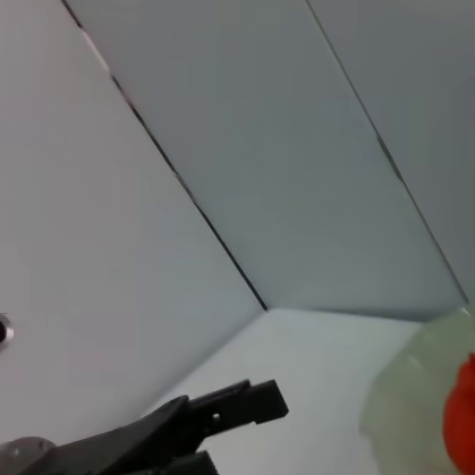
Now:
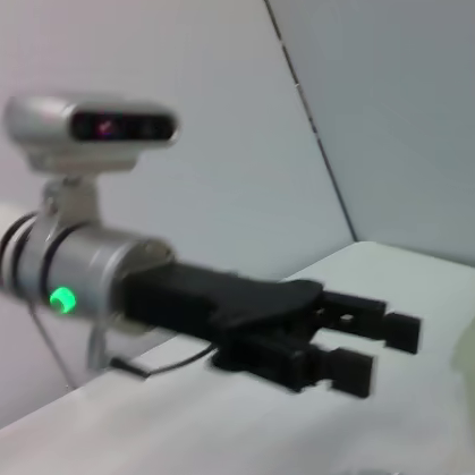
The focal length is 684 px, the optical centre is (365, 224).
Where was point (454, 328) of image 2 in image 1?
[365, 383]
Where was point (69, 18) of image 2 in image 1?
out of view
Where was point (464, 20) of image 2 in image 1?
[312, 105]
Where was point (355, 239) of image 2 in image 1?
[265, 308]
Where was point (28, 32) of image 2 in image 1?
out of view
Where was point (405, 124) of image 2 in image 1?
[284, 198]
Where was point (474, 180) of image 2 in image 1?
[357, 240]
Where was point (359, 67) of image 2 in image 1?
[230, 153]
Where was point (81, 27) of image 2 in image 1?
out of view
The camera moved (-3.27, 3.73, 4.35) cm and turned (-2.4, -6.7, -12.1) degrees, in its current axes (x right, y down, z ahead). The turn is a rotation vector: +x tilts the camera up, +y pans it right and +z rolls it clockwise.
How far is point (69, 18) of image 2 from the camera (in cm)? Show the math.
In image 1: out of view, so can't triangulate
Depth ≈ 76.3 cm
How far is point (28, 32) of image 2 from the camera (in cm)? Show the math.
In image 1: out of view, so can't triangulate
Depth ≈ 74.5 cm
